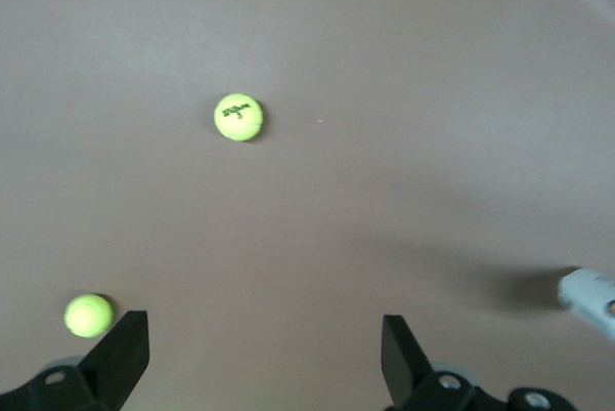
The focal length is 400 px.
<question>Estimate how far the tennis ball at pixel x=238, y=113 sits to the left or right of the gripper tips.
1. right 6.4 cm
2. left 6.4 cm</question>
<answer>2</answer>
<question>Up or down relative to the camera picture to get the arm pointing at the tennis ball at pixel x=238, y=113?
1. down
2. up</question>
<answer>2</answer>
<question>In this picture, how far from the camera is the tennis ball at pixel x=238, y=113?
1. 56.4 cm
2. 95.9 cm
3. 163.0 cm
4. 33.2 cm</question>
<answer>1</answer>
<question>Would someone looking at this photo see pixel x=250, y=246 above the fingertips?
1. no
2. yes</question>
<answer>2</answer>
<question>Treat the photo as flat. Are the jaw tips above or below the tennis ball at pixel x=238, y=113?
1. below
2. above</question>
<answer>1</answer>
